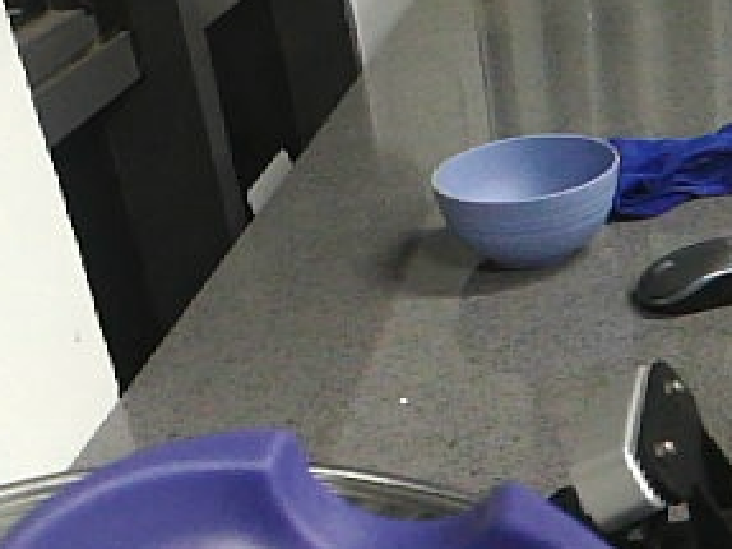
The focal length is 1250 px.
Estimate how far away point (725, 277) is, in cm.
86.7
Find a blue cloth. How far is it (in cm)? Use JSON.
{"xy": [669, 172], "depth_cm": 105.6}
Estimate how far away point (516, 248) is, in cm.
96.6
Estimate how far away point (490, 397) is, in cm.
82.0
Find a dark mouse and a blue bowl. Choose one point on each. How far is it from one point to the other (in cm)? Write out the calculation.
Dark mouse: at (730, 269), depth ≈ 86.6 cm
Blue bowl: at (526, 203), depth ≈ 92.7 cm
Offset in the image plane ≈ 14.0 cm
Depth offset = 92.7 − 86.6 = 6.1 cm
Distance = √(offset in the image plane² + depth offset²) = √(14.0² + 6.1²) = 15.3 cm
